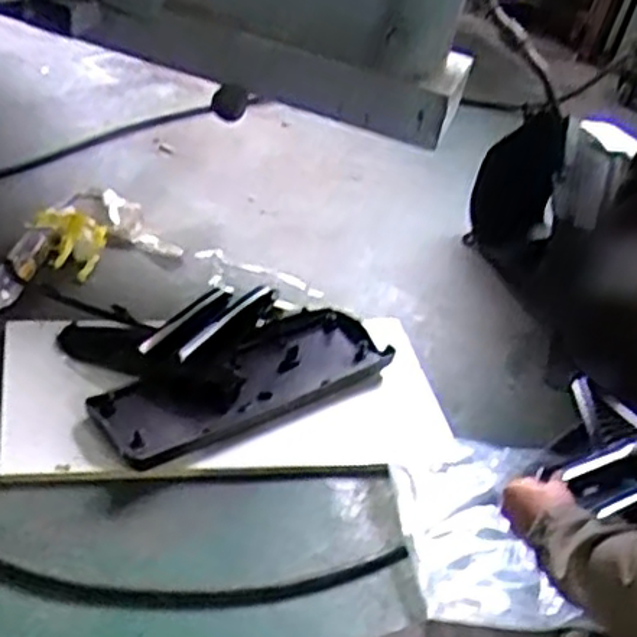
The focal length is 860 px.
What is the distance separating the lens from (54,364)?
129.9 cm

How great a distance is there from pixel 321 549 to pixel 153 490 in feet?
0.771

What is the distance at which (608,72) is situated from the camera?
2620 millimetres

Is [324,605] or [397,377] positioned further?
[397,377]

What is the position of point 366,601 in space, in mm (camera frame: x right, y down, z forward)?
(60, 356, 1065)

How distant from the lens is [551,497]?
0.892 meters

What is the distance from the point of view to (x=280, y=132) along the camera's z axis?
2194 millimetres

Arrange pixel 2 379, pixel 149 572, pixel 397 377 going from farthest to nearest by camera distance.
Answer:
pixel 397 377
pixel 2 379
pixel 149 572

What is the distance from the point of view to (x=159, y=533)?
106.7cm

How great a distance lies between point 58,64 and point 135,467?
1614 mm

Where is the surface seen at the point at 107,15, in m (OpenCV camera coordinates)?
(-0.370, -0.528, 1.529)

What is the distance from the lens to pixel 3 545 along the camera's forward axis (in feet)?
3.335

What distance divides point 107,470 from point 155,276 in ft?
1.765

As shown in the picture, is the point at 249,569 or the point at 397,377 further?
the point at 397,377

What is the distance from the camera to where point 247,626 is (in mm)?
1004

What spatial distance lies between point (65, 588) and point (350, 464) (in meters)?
0.452

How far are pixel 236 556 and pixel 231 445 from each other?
0.588 feet

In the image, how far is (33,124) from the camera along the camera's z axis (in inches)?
84.39

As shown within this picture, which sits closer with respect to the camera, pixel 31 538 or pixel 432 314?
pixel 31 538

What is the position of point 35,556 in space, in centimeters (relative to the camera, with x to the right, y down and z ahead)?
(-34.6, 29.1, 100.7)

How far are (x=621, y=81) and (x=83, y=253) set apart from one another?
175.9 centimetres

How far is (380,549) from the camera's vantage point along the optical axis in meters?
1.128

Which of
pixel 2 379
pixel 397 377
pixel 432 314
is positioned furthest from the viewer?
pixel 432 314
